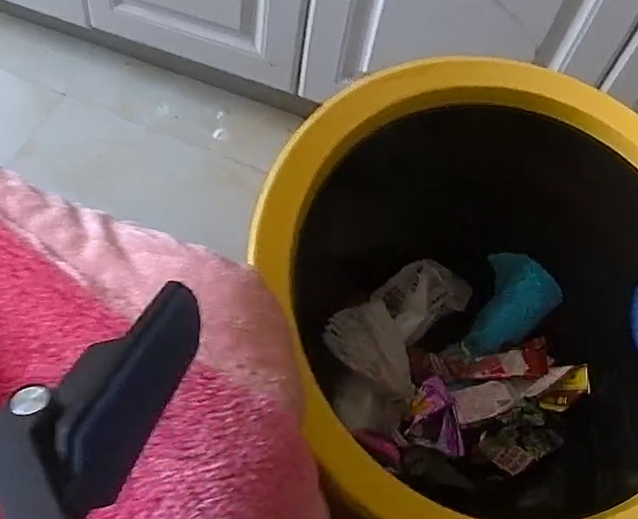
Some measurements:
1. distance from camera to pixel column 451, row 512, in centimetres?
19
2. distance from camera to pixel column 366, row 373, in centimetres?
38
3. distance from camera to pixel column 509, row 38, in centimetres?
59
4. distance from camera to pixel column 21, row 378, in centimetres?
14
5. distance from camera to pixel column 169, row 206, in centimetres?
83
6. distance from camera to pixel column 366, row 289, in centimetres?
43
